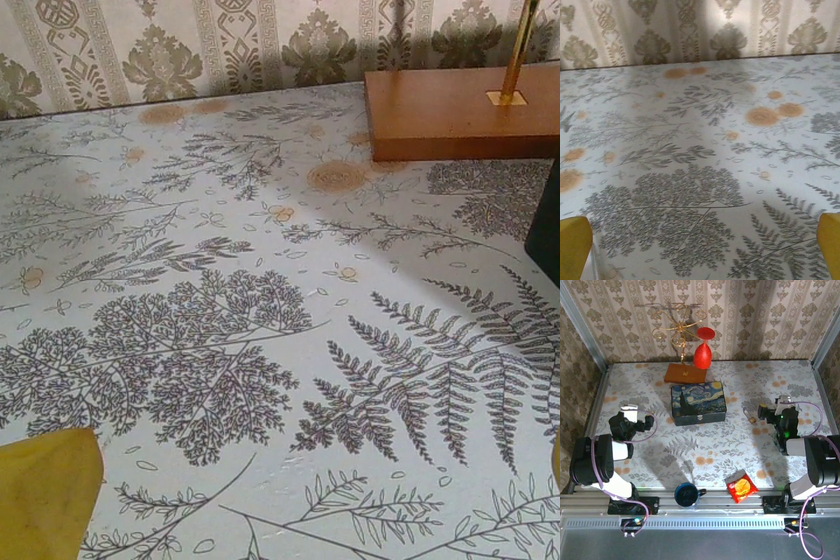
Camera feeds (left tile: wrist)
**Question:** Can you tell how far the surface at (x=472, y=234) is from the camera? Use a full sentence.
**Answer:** The surface at (x=472, y=234) has a depth from the camera of 25.4 cm.

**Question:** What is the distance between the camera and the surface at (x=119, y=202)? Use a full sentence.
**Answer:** Along the camera's viewing axis, the surface at (x=119, y=202) is 31.0 cm out.

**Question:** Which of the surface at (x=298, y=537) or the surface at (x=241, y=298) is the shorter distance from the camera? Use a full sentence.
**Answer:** Comparing how far the surface at (x=298, y=537) and the surface at (x=241, y=298) are from the camera, the nearer is the surface at (x=298, y=537).

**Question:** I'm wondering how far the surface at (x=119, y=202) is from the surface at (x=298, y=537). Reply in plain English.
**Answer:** Straight-line distance, the surface at (x=298, y=537) to the surface at (x=119, y=202): 23.7 cm.

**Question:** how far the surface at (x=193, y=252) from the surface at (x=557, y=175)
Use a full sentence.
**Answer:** The estimated distance from the surface at (x=557, y=175) to the surface at (x=193, y=252) is 19.4 cm.

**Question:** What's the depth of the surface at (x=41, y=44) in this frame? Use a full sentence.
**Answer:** The surface at (x=41, y=44) has a depth from the camera of 39.5 cm.

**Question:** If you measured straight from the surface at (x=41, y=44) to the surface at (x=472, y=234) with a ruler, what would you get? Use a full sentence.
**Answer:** The Euclidean distance from the surface at (x=41, y=44) to the surface at (x=472, y=234) measures 38.1 cm.

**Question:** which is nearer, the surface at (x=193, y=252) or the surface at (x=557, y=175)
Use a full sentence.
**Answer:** Of the surface at (x=193, y=252) and the surface at (x=557, y=175), nearest the camera position is the surface at (x=557, y=175).

